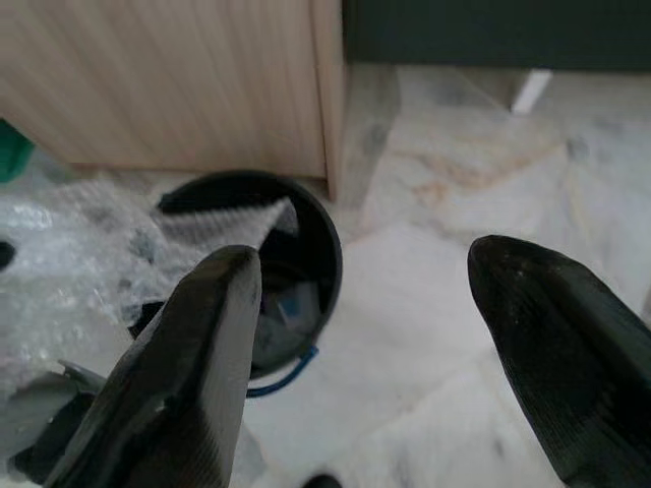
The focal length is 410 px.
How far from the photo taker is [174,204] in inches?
24.18

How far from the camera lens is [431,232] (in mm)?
846

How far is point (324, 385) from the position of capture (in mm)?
753

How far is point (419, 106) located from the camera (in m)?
0.93

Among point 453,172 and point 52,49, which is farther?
point 453,172

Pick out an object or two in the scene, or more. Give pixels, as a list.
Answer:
- bin [328,267]

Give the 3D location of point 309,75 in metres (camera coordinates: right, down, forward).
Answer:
(-0.014, -0.224, 0.572)

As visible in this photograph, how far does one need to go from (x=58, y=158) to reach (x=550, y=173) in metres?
1.06

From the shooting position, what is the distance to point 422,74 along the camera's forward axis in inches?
37.25

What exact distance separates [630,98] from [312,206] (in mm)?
806

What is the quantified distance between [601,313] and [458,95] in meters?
0.96

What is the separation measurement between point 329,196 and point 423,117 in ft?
0.92

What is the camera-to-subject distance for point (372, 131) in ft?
3.01

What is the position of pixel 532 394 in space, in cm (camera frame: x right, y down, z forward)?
(3.9, 2.9, 7.5)

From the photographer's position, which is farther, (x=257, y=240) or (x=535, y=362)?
(x=257, y=240)

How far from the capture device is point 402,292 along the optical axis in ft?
2.65

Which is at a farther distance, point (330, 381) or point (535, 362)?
point (330, 381)

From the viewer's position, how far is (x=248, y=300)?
0.279 ft
